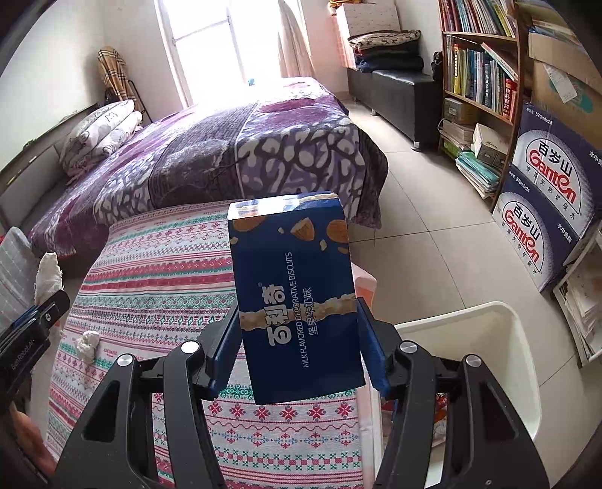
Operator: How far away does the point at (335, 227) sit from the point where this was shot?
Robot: 10.4 centimeters
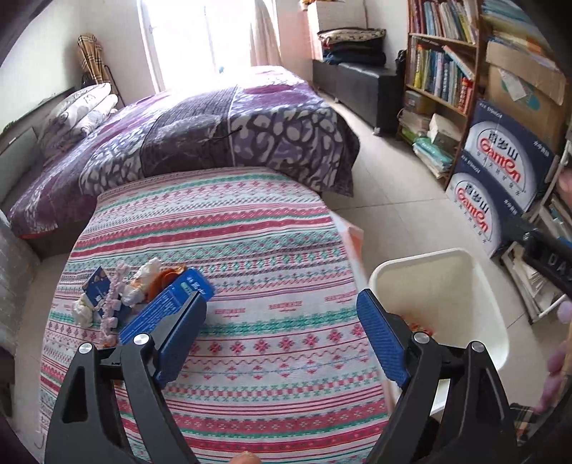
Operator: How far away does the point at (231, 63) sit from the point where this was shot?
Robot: 188.4 centimeters
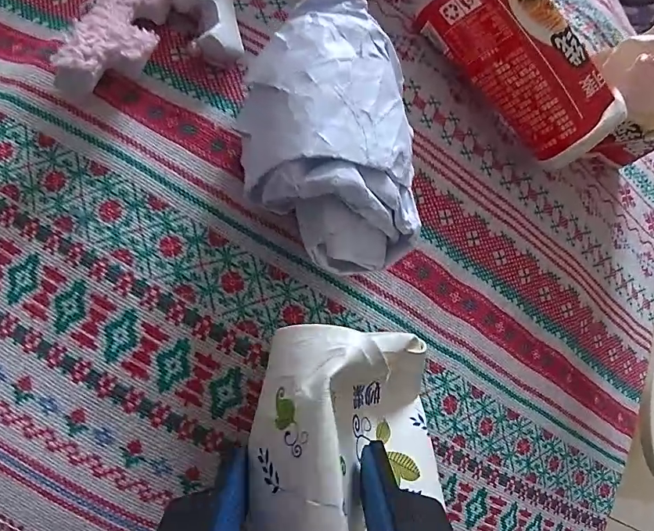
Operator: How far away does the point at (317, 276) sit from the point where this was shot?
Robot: 15.8 centimeters
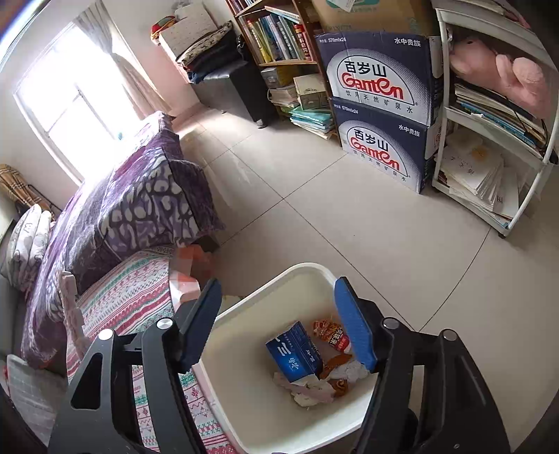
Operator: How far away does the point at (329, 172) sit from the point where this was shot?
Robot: 76.7 centimeters
